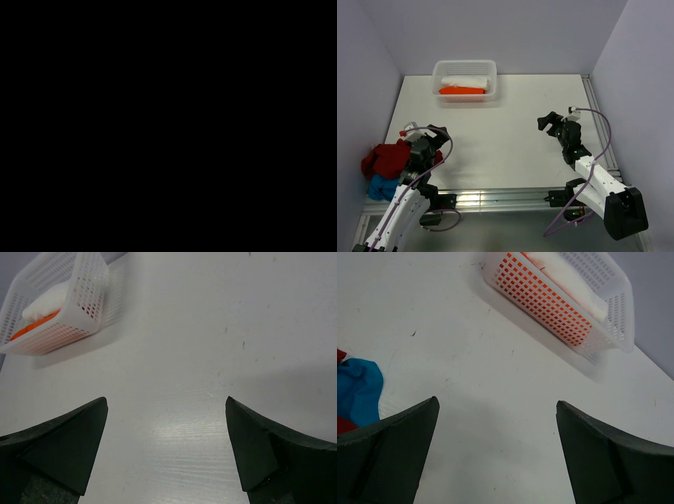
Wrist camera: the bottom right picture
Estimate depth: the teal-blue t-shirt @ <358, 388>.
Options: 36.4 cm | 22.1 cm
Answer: 22.1 cm
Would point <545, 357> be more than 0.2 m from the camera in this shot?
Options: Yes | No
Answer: Yes
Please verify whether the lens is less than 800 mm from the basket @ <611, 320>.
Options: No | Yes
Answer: Yes
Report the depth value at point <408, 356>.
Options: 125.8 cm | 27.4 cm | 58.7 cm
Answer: 27.4 cm
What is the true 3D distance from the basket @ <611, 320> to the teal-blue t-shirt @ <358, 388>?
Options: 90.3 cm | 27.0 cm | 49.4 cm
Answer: 49.4 cm
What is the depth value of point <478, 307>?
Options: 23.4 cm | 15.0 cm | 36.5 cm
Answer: 36.5 cm
